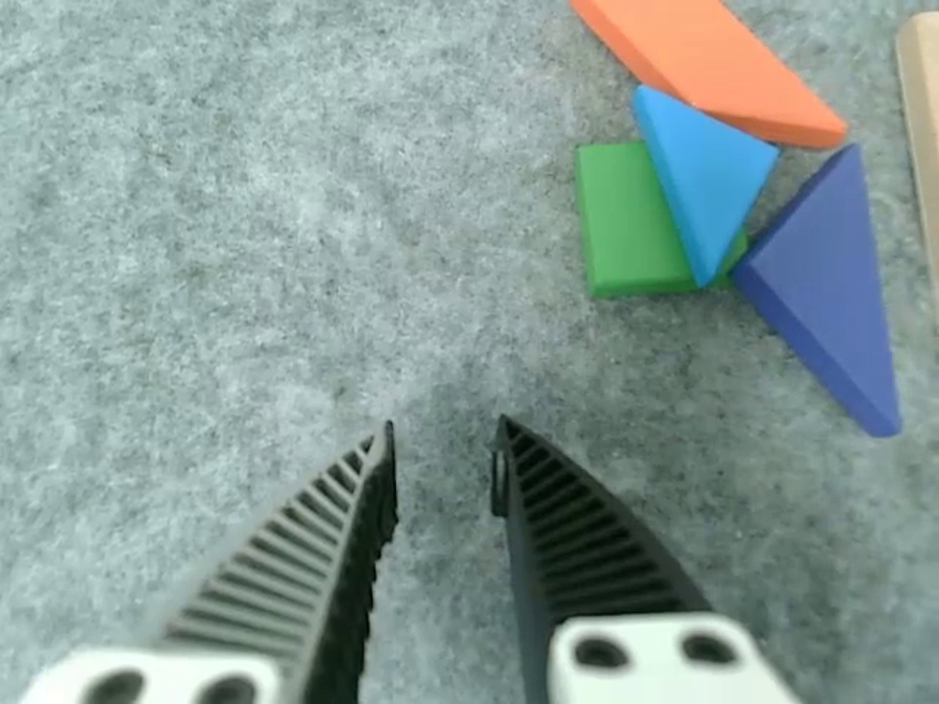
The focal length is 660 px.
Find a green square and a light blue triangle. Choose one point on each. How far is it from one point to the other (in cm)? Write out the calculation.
Green square: at (616, 228), depth ≈ 14.3 cm
Light blue triangle: at (702, 163), depth ≈ 13.7 cm
Gap in the image plane ≈ 2.0 cm
Depth gap = 14.3 − 13.7 = 0.6 cm
Distance = √(gap in the image plane² + depth gap²) = √(2.0² + 0.6²) = 2.1 cm
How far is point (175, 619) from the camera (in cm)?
8.3
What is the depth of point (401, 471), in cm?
14.3
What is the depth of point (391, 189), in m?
0.159
